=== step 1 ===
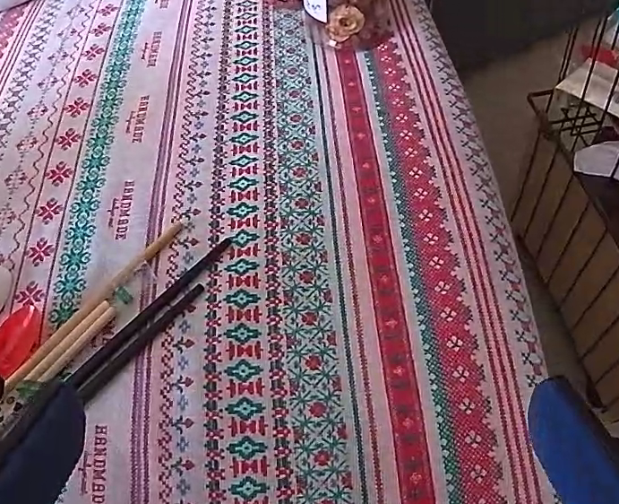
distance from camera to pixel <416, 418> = 22.3 centimetres.
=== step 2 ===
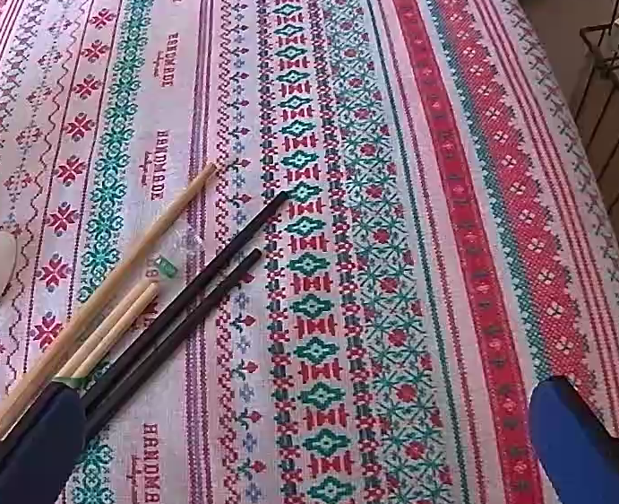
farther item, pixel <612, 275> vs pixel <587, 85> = Pixel <587, 85>.
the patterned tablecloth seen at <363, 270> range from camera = 22.3 centimetres.
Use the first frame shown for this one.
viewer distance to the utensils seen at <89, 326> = 25.0 centimetres.
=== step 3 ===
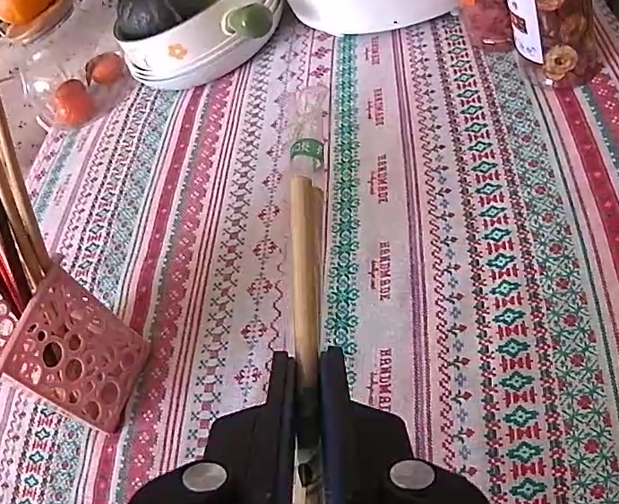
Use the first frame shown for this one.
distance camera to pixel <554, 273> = 51.7 centimetres.
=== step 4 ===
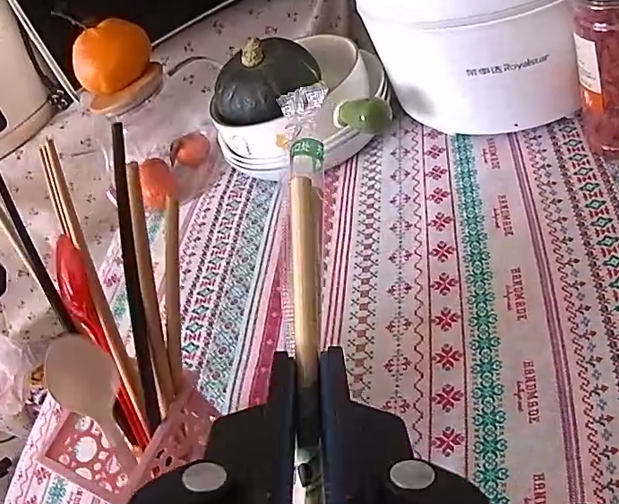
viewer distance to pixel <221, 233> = 49.7 centimetres.
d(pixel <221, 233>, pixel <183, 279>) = 5.6 centimetres.
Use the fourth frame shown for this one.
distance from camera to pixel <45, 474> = 37.5 centimetres.
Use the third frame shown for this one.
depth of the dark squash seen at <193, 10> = 46.0 centimetres.
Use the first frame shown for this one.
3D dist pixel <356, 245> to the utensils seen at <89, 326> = 13.8 centimetres.
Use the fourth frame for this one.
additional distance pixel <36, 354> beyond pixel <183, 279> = 24.5 centimetres.
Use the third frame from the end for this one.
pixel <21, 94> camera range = 28.5 centimetres.
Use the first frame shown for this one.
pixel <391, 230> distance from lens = 27.8 centimetres.
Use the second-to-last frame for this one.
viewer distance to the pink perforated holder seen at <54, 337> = 28.0 centimetres.
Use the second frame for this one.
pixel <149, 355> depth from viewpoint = 21.0 centimetres.
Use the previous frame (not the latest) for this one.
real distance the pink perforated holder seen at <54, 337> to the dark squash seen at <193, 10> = 32.3 centimetres.
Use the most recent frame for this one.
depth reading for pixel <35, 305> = 72.2 centimetres.
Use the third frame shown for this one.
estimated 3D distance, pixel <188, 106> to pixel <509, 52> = 29.0 centimetres.
